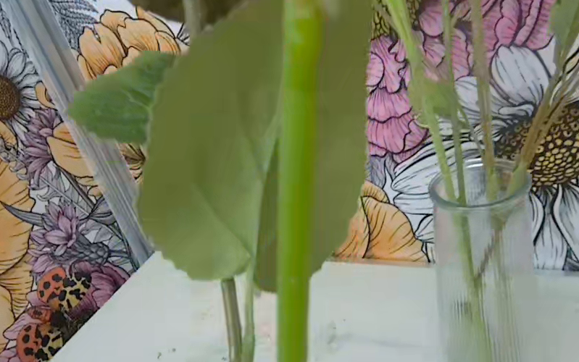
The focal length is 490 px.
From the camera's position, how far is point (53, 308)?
709mm

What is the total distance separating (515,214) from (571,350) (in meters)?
0.196

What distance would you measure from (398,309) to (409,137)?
0.183 m

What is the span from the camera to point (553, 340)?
0.447 meters

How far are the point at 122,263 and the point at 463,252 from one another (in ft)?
2.052

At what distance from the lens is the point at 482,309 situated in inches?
14.78

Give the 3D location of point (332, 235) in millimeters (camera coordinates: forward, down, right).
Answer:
(111, 12, 10)

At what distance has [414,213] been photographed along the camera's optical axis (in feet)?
1.986

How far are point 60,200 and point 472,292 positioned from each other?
0.604 m

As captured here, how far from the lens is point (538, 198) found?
1.715 feet

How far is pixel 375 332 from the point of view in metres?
0.520

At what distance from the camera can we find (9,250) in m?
0.662

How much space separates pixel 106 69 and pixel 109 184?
175 millimetres

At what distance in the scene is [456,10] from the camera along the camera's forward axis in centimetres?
47.9

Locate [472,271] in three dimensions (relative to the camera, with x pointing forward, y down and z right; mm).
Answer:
(365, 66, 140)

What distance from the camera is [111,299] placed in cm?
72.6

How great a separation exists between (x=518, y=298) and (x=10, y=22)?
2.280 ft

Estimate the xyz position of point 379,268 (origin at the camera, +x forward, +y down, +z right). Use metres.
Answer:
(0.612, 0.107, 0.115)
